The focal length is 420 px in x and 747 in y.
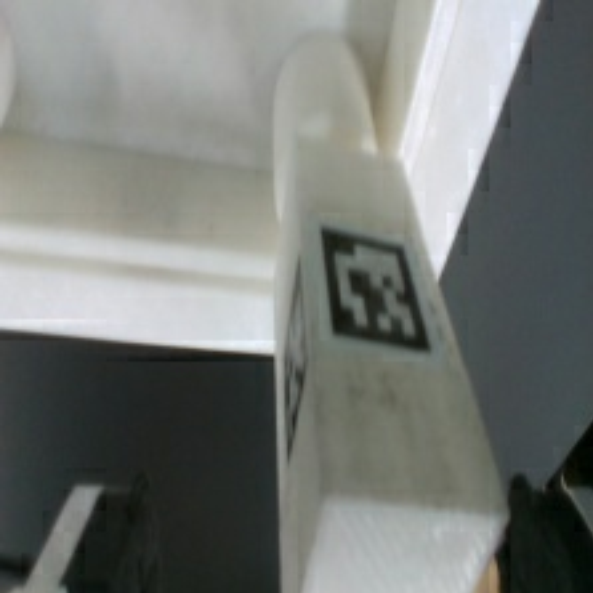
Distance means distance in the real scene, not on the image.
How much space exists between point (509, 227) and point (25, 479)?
0.27 meters

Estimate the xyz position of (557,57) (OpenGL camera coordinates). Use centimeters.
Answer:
(9.2, 4.8, -14.8)

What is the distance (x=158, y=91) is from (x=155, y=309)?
42mm

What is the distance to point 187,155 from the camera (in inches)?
6.04

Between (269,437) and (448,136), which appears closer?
(448,136)

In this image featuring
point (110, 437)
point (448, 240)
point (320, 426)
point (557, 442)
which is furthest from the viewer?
point (557, 442)

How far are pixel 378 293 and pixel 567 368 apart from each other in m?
0.20

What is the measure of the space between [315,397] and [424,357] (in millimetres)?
24

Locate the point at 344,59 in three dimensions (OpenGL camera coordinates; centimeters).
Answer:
(1.5, 4.2, -13.1)

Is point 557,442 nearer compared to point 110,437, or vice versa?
point 110,437

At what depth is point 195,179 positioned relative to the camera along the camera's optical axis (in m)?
0.15

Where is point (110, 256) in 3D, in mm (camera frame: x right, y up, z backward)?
(-60, 7, -138)

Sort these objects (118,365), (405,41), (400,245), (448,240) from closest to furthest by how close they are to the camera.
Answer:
1. (400,245)
2. (405,41)
3. (448,240)
4. (118,365)

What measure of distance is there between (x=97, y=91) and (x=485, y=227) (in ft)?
0.51

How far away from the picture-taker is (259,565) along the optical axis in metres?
0.31

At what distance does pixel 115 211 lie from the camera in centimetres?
13.9

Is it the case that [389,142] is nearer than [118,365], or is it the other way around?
[389,142]

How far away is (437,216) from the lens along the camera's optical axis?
139 mm

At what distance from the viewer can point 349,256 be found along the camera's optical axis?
0.09 m

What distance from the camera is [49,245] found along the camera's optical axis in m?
0.14

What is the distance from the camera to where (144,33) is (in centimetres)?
13.3

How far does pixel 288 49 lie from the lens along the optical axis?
0.14 meters
